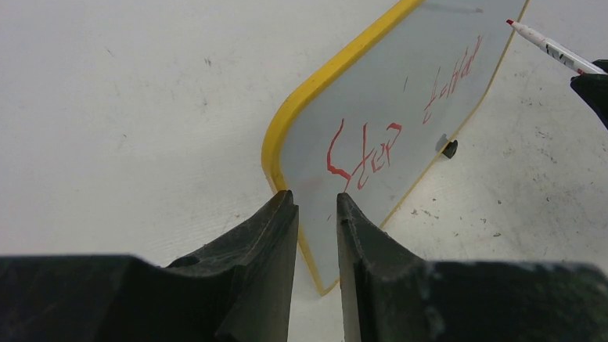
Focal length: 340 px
Euclidean distance to the board @ [368, 120] from fingertips	6.0 centimetres
the marker @ [555, 49] L-R distance from jaws	18.2 centimetres to the right
end effector to the marker @ [555, 49] axial	15.3 centimetres
